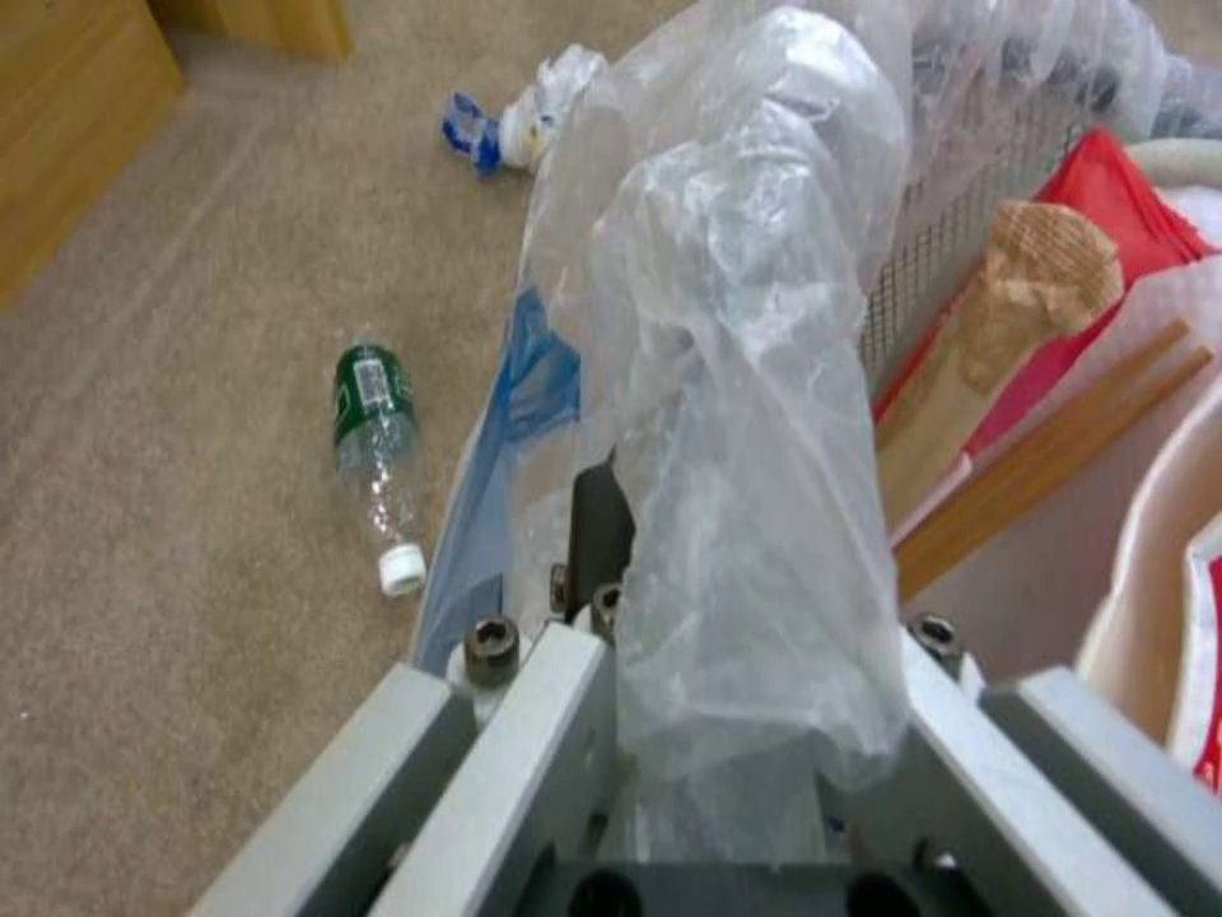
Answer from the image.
### i need the depth for the wooden sticks
A) 20.1cm
B) 13.9cm
B

### i need the depth for the plastic bottle
A) 21.0cm
B) 43.4cm
C) 10.1cm
B

### Tell me the width of the plastic bottle in the real world.
A) 2.6cm
B) 1.2cm
C) 5.5cm
C

